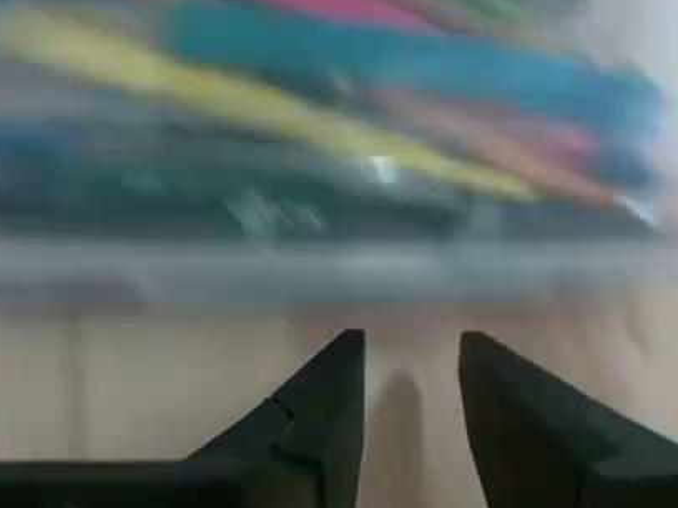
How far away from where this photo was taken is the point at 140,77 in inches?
5.45

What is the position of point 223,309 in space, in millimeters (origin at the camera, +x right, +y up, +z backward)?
(-26, -13, -124)

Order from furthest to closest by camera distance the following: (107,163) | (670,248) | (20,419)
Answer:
(670,248) > (107,163) > (20,419)

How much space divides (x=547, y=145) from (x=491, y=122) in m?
0.02

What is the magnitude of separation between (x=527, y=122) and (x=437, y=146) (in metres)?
0.03

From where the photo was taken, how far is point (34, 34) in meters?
0.14

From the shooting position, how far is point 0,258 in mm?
119

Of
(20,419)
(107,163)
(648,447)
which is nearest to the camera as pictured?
(648,447)

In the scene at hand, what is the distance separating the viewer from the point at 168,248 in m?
0.13

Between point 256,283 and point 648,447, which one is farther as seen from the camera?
point 256,283

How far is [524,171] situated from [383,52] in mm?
53

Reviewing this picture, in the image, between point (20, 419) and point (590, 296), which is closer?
point (20, 419)

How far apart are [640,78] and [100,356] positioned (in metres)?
0.19

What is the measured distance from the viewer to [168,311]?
122 mm

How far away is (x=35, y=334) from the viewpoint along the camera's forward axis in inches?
4.52

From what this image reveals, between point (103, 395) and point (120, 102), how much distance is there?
7.1 cm

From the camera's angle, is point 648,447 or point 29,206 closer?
point 648,447

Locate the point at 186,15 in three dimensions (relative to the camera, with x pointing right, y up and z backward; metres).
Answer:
(-0.041, 0.064, -0.147)

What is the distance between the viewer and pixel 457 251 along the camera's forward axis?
14.1cm

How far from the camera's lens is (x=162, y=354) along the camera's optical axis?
118 millimetres

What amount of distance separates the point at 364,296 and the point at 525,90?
3.30 inches

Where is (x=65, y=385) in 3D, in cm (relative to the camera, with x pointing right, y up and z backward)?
(-5.6, -2.7, -11.2)

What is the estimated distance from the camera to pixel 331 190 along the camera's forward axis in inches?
5.47
